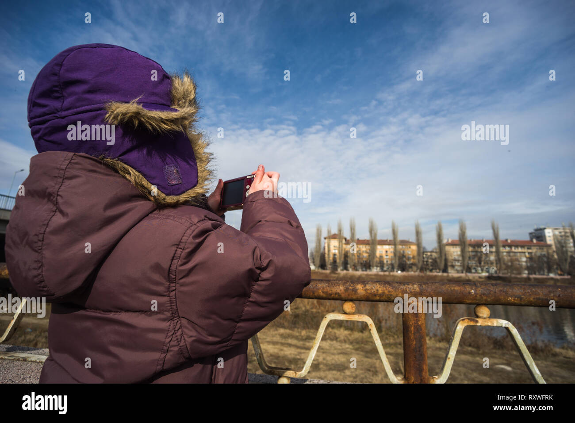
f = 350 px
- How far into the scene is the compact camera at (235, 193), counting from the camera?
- 0.696 m
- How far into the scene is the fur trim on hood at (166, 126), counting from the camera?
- 0.481 m
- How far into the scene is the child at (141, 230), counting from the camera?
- 0.447 m
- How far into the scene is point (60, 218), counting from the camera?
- 0.413 m
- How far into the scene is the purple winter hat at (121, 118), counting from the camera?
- 0.451 m
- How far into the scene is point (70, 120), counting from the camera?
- 0.453 m
